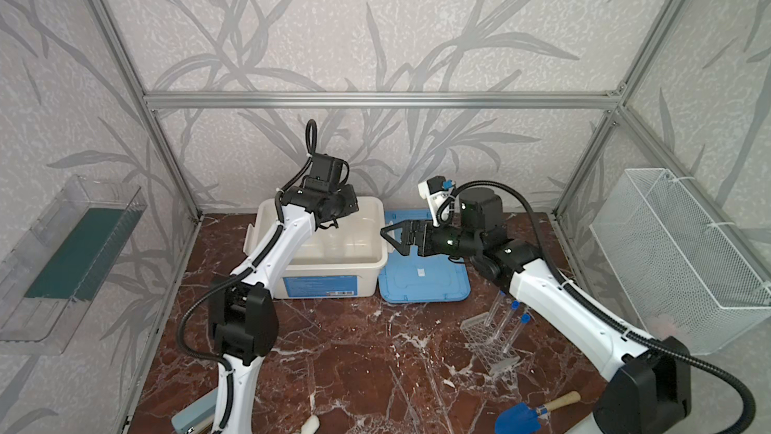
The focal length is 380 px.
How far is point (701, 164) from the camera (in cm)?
77.1
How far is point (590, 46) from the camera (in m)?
0.892
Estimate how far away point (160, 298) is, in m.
1.084
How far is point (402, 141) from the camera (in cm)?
109.0
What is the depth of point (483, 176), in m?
1.197
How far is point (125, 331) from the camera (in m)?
0.928
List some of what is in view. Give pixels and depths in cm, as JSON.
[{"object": "clear acrylic test tube rack", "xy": [483, 333], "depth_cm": 94.4}, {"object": "clear plastic pipette", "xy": [413, 412], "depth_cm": 84.0}, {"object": "white wire mesh basket", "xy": [699, 294], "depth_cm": 62.7}, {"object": "blue garden trowel wooden handle", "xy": [518, 420], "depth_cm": 84.1}]
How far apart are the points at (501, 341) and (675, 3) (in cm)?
80.7
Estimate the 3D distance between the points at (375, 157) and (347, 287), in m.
0.402
